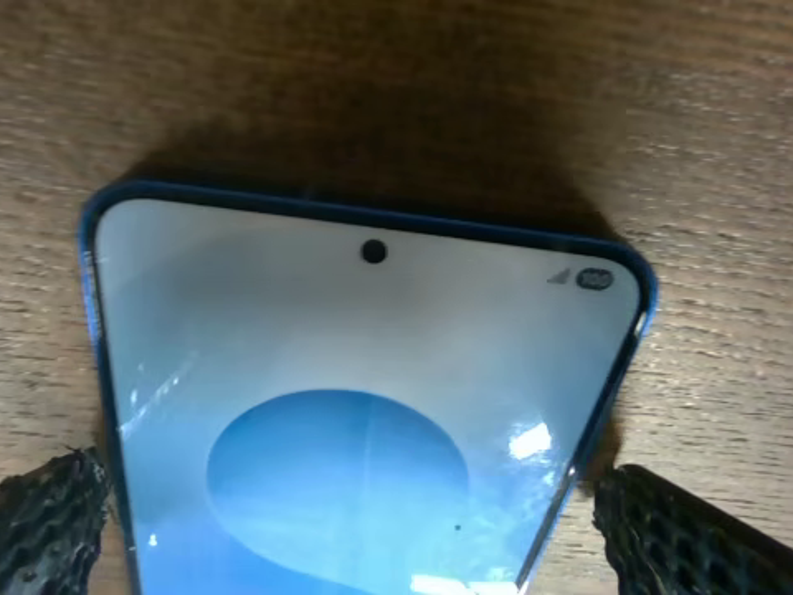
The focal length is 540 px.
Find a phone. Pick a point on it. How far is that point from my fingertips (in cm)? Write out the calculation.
Where the fingertips would meet: pixel (357, 488), depth ≈ 9.5 cm
Phone: pixel (364, 357), depth ≈ 7.7 cm
Ahead = object depth - fingertip depth = 7.7 - 9.5 = -1.8 cm
Right of the fingertips ≈ 0.1 cm
Down from the fingertips ≈ -2.5 cm
Total distance = √(ahead² + right² + down²) = √((-1.8)² + 0.1² + (-2.5)²) = 3.1 cm
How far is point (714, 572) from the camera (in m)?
0.070
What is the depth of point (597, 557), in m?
0.111
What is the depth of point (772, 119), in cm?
6.9
